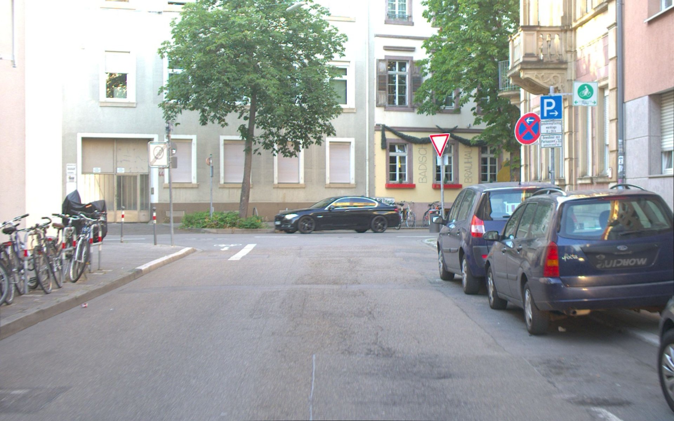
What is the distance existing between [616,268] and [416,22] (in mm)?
45522

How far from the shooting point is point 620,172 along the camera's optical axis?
23715 mm

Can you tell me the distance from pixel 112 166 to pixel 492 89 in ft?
56.2

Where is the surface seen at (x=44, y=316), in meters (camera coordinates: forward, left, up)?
(14.33, 3.46, -1.31)

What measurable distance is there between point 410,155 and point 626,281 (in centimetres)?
4487

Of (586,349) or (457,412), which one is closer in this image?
(457,412)

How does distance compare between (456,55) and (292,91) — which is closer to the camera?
(292,91)

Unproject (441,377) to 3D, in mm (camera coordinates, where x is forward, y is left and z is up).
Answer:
(10109, -897, -1432)

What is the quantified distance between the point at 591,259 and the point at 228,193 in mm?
41763

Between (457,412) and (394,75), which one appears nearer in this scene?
(457,412)

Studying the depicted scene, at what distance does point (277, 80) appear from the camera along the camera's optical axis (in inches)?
1752

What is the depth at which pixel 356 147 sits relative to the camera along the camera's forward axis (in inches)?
2190

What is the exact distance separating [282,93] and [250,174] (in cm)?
1015

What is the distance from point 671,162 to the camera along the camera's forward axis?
21.1m

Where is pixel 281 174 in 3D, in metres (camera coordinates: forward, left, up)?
(54.01, 2.42, 1.41)

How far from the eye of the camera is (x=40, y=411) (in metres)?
8.52

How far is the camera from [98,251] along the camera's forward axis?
2122 centimetres

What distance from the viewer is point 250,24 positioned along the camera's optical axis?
1760 inches

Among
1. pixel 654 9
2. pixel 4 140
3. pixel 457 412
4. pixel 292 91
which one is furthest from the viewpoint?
pixel 292 91

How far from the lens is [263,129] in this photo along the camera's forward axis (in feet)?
157

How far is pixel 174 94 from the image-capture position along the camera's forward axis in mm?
52145

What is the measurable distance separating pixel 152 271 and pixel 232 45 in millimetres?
24016

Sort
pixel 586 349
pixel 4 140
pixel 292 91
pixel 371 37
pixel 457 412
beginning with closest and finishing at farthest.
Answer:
pixel 457 412
pixel 586 349
pixel 4 140
pixel 292 91
pixel 371 37
